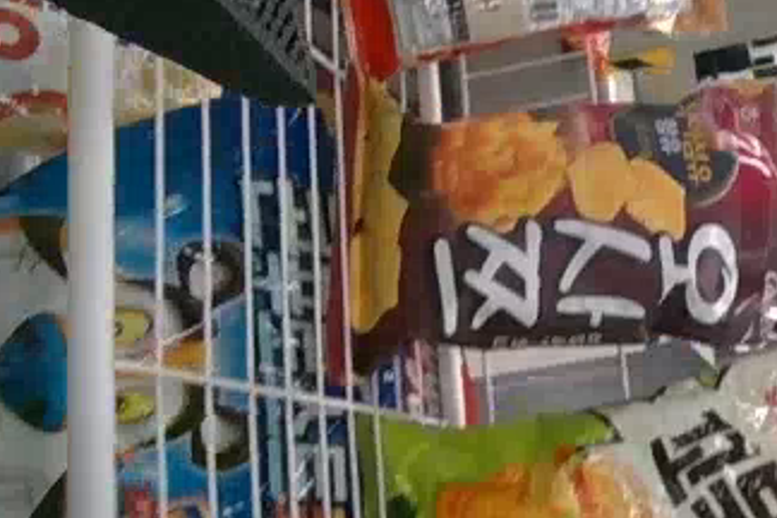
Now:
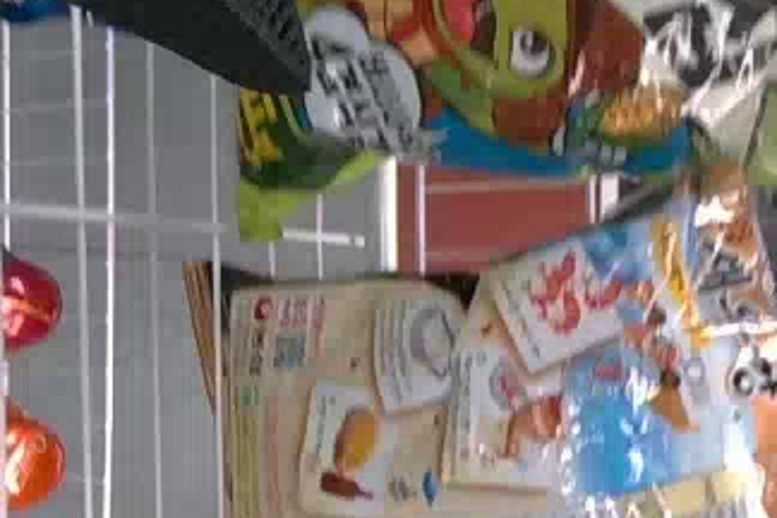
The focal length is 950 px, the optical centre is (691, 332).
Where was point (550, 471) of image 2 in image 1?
out of view
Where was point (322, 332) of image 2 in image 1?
out of view
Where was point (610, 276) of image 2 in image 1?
out of view
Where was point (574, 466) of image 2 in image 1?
out of view
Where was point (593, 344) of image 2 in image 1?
out of view
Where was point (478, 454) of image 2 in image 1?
out of view
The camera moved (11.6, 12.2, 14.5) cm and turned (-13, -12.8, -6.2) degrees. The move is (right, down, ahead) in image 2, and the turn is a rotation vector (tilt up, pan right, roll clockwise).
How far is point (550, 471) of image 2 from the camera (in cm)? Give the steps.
Match in image 1: out of view, so can't triangulate
Estimated depth ≈ 27.1 cm
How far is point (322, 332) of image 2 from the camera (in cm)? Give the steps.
Match in image 1: out of view, so can't triangulate
Estimated depth ≈ 29.3 cm
